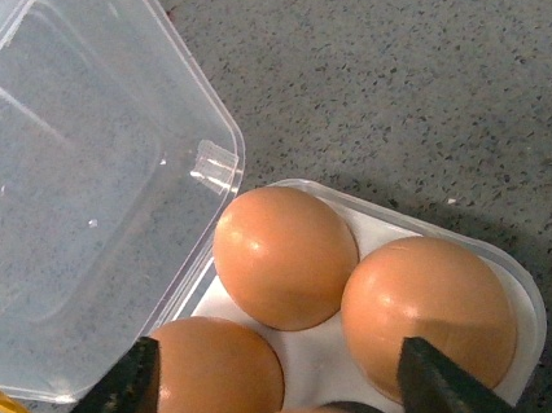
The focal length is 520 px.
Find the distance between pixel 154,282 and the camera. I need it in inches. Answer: 8
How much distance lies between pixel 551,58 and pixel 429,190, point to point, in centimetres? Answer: 7
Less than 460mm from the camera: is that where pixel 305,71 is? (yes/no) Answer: yes
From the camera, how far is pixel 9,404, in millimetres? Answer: 121
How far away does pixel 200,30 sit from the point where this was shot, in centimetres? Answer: 29
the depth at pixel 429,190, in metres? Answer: 0.19
